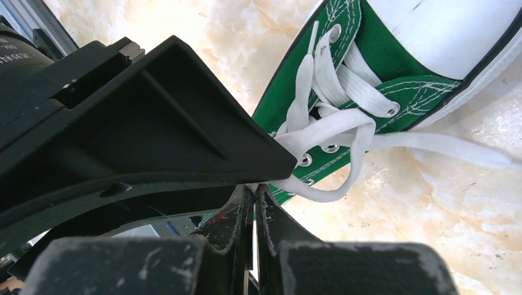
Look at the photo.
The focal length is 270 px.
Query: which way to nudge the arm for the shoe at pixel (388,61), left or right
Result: Right
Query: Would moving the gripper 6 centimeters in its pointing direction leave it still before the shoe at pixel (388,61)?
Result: Nope
